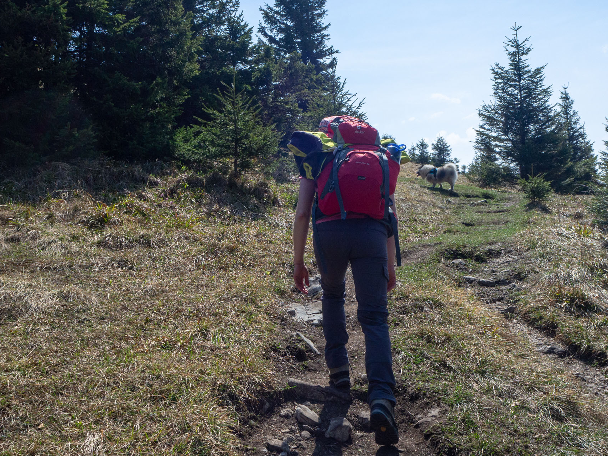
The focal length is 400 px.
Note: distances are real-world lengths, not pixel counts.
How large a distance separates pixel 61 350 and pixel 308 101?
19.0 m

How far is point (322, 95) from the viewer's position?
15703 millimetres

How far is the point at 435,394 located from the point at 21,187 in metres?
7.02

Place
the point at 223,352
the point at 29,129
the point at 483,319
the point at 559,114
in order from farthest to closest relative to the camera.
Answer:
the point at 559,114 > the point at 29,129 > the point at 483,319 > the point at 223,352

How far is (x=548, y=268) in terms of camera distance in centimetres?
527

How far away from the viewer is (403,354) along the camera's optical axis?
3.28 meters

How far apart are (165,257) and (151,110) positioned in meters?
5.19

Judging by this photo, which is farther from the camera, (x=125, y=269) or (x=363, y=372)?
(x=125, y=269)

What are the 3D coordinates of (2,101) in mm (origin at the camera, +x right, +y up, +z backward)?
(-5257, 2202, -6840)

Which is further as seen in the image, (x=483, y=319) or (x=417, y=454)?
(x=483, y=319)

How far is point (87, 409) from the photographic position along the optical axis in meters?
2.28

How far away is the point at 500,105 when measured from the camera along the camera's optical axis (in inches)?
719

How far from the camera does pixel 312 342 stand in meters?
3.75

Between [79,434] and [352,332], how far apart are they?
247 centimetres

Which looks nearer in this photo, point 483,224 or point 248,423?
point 248,423

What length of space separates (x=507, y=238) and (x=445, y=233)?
1.81m

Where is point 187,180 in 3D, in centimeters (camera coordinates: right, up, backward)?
(-250, 103, -853)

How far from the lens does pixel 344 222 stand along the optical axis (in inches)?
95.2

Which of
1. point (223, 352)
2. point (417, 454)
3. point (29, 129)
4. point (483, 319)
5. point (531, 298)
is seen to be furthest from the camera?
point (29, 129)

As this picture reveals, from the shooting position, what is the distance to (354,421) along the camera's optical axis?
8.66ft

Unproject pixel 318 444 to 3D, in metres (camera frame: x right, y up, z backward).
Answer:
(0.09, -1.32, -2.45)

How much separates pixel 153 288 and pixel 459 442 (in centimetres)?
320

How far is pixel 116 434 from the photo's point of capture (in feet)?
7.00
